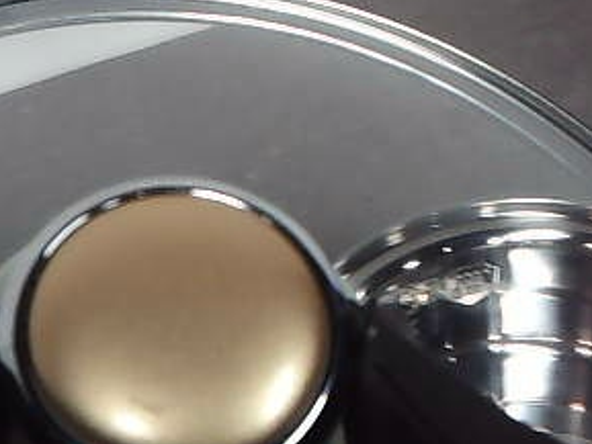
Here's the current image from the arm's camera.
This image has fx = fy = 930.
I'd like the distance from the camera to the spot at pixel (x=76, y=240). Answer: Approximately 0.111 m
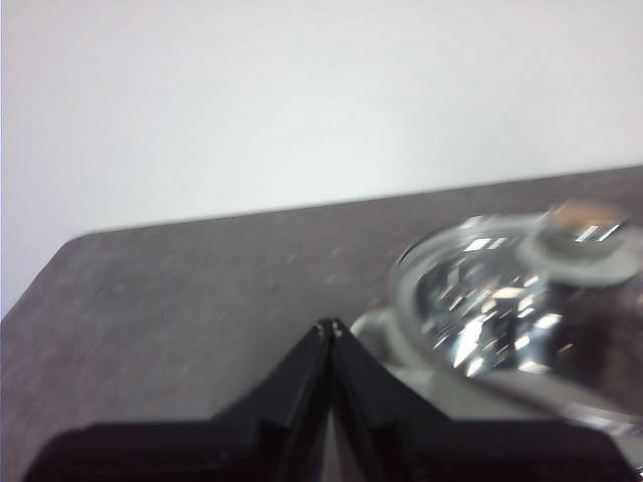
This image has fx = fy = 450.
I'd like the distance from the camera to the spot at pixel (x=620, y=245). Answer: Approximately 0.272 m
